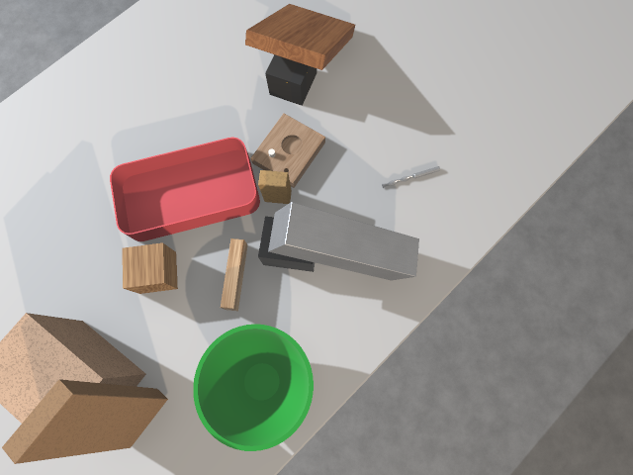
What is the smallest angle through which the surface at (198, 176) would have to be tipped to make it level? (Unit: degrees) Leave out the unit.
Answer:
0
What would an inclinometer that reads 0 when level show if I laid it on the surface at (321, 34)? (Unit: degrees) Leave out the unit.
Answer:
33
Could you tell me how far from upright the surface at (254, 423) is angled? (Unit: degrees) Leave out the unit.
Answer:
32
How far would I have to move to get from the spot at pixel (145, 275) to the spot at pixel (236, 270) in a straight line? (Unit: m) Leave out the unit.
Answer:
0.093
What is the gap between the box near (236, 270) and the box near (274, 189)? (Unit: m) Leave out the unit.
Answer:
0.056
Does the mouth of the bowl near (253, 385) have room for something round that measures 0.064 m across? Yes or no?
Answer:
yes
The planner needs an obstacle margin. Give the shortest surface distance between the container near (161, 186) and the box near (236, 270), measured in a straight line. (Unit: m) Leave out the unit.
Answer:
0.031
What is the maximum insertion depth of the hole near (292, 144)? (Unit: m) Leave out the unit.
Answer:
0.006
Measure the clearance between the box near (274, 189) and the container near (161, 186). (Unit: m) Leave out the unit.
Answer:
0.006
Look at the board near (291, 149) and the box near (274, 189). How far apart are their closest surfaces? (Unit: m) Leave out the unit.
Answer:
0.004
